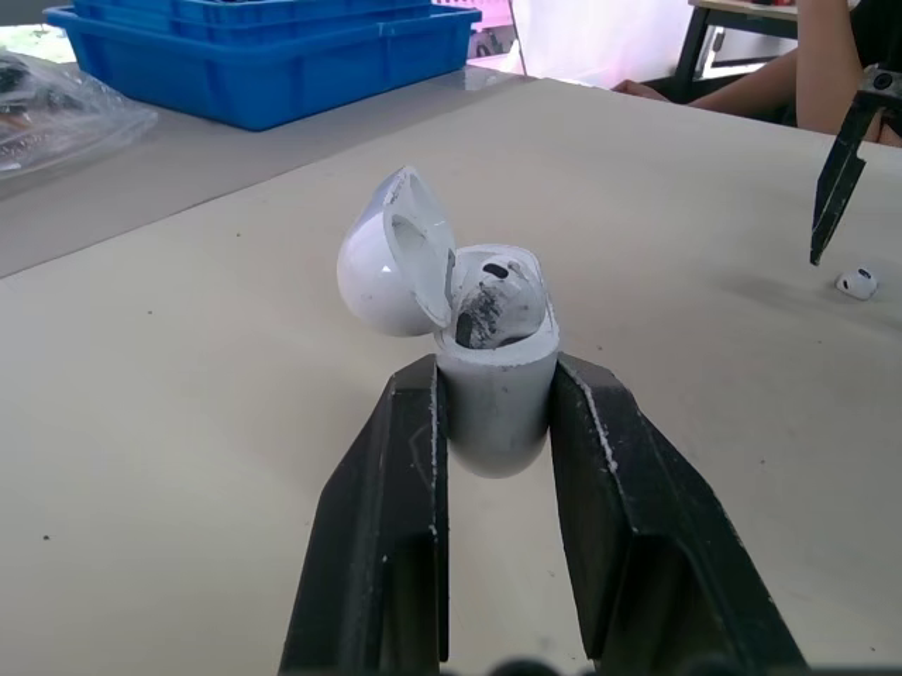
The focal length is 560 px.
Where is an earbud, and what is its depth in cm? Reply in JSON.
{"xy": [502, 299], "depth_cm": 8.5}
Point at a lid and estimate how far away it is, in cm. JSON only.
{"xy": [417, 231], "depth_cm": 9.1}
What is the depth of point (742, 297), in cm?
25.7
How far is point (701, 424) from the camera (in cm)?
18.8
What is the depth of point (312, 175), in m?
0.35
